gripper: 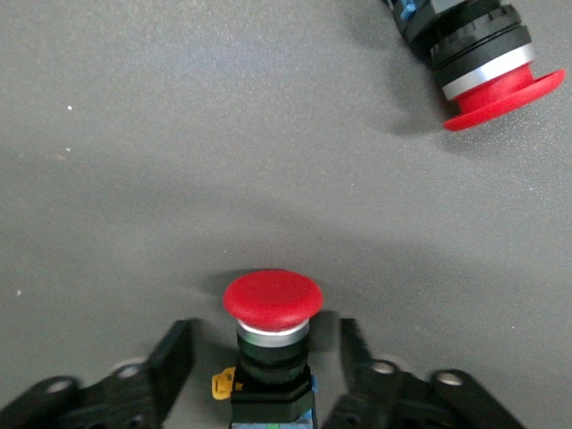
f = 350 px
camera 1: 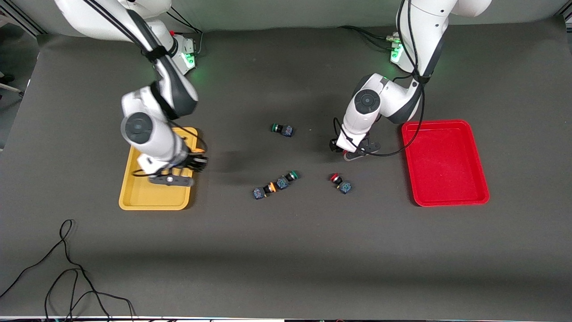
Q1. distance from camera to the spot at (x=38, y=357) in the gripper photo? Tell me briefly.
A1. Approximately 162mm.

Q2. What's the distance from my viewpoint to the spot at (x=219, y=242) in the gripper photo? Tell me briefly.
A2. It's roughly 152mm from the lens.

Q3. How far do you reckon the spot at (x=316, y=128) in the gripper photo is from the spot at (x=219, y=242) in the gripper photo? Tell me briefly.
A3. That's roughly 64mm.

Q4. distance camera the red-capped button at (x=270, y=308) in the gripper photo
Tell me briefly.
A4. Its depth is about 125mm.

